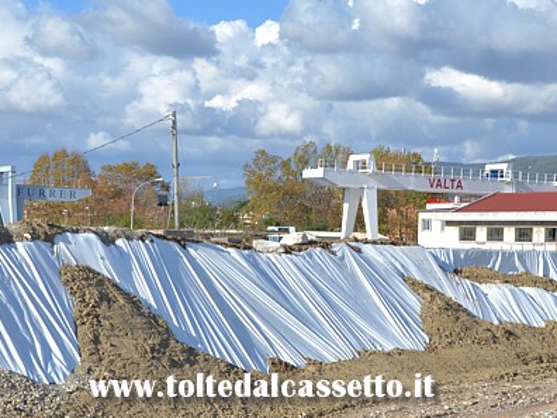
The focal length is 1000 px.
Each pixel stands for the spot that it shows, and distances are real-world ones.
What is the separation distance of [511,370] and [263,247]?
7.63 m

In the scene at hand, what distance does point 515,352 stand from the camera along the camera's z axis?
1112 inches

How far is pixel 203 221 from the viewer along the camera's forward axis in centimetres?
6846

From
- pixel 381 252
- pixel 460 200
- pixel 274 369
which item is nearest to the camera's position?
pixel 274 369

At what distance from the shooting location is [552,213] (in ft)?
167

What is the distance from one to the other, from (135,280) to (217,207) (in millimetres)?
51989

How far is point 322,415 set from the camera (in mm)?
20209

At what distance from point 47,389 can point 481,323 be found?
50.1ft

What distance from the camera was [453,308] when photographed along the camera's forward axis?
94.8ft

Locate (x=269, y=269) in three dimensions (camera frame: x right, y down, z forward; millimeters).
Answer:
(-244, 1605, 26524)

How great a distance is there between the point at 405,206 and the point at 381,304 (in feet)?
157

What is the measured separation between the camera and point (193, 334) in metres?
21.7

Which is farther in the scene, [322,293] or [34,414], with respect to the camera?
[322,293]

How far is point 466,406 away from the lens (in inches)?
871

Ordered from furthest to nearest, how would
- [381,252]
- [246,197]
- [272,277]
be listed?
[246,197] > [381,252] > [272,277]

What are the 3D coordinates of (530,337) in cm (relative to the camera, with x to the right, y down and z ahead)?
(750, 381, 2990)

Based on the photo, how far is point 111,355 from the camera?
63.6 ft

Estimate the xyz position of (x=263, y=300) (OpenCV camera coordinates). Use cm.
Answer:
(-37, 227, 2477)

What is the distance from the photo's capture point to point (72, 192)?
49815 mm

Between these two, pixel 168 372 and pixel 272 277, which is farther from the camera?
pixel 272 277

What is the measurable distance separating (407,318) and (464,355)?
1862mm

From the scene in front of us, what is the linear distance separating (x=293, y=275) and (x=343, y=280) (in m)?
1.84

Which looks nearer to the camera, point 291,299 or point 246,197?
point 291,299
